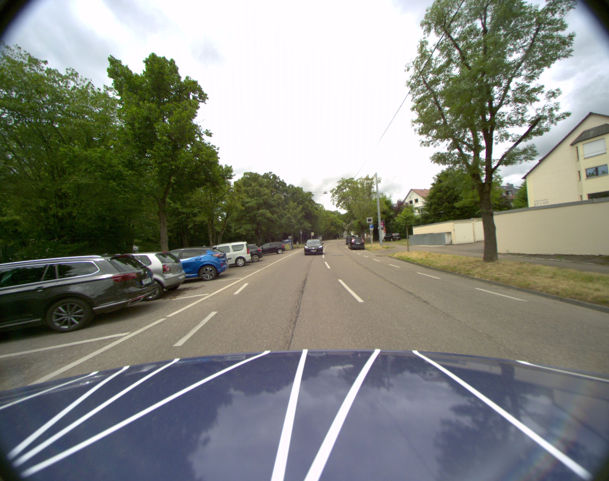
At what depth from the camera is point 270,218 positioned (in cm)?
2952

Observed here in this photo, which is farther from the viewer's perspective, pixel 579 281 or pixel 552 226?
pixel 552 226

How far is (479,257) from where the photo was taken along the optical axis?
12.0 metres

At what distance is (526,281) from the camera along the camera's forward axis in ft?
20.5

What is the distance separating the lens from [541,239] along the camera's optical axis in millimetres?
10849

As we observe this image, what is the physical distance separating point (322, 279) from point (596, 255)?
11850mm

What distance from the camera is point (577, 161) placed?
23600mm

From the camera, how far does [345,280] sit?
8.53 m

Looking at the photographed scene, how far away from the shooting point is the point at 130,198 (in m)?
10.3

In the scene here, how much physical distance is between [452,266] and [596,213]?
6.26m

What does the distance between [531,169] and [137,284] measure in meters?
40.9

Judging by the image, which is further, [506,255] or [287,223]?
[287,223]

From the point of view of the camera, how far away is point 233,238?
48.5 m

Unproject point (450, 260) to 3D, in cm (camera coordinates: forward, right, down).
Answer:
(1112, 753, 92)

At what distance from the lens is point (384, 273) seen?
9.89m

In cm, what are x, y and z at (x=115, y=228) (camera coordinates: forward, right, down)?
(1545, -1378, -104)

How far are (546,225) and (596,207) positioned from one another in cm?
171

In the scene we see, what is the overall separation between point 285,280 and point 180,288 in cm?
379

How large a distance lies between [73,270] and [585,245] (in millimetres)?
17823

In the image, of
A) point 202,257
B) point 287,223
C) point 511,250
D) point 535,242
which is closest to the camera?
point 202,257

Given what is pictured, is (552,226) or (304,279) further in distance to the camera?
(552,226)

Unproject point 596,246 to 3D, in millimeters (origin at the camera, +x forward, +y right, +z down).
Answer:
(9161, 12446, 147)

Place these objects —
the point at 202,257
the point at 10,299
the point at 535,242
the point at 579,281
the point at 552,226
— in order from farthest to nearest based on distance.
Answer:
1. the point at 535,242
2. the point at 552,226
3. the point at 202,257
4. the point at 579,281
5. the point at 10,299
